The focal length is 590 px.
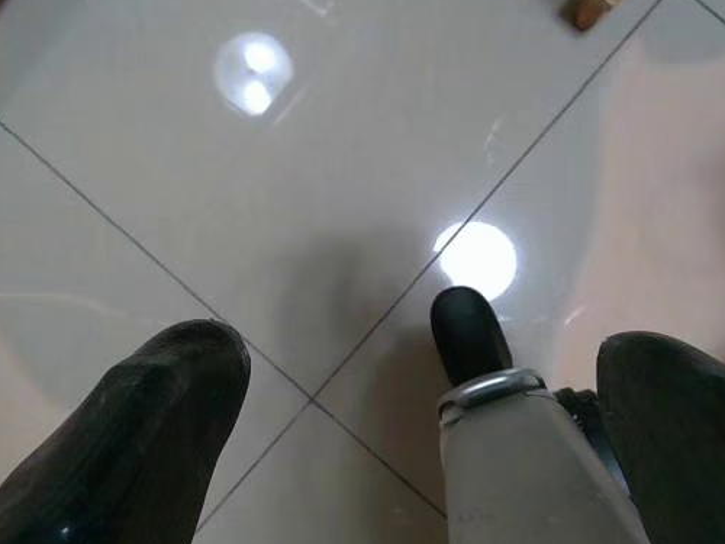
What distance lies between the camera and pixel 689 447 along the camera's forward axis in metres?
0.07

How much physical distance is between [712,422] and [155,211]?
66.7cm

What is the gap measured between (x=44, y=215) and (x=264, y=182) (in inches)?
10.39

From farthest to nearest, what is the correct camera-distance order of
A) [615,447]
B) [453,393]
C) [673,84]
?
[673,84] > [453,393] > [615,447]

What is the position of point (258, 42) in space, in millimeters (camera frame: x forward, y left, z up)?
(651, 113, 248)

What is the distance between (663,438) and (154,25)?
0.70 meters

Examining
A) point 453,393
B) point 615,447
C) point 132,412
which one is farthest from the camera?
point 453,393

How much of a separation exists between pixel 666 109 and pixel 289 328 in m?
0.46

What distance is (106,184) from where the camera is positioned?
26.61 inches

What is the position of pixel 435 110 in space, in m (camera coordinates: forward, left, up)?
(0.635, -0.078, 0.171)

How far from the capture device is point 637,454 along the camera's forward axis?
8.8 centimetres

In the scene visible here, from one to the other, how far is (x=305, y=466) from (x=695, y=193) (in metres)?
0.51

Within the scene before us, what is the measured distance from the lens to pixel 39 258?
690 mm

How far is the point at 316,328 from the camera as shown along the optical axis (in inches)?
25.68

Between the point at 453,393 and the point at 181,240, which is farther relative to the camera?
the point at 181,240

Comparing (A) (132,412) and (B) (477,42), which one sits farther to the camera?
(B) (477,42)

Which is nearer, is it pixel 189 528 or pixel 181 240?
pixel 189 528

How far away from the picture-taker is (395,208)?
0.64 meters

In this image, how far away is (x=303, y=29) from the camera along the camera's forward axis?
0.65 metres

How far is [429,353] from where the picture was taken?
67.0 centimetres

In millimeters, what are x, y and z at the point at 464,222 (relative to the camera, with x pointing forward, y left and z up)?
(640, -111, 52)

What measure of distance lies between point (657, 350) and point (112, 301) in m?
0.68

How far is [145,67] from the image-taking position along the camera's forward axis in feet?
2.18
